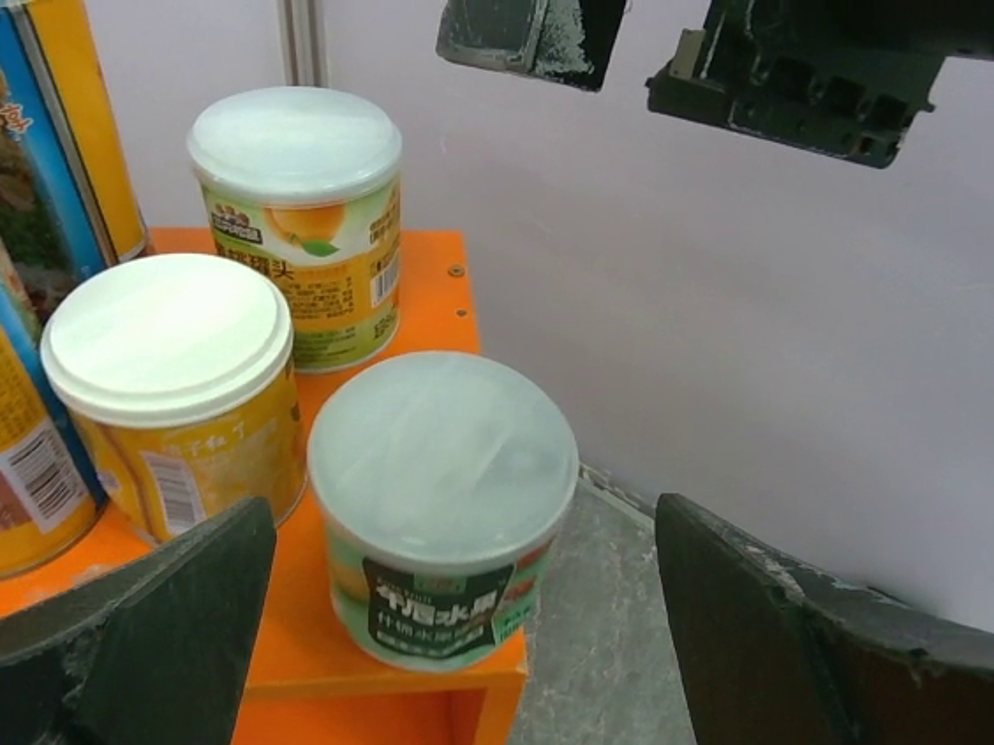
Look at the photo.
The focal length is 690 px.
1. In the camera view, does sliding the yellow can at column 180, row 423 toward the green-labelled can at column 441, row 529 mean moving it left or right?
right
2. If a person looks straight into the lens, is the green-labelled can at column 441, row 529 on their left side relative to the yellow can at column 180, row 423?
yes
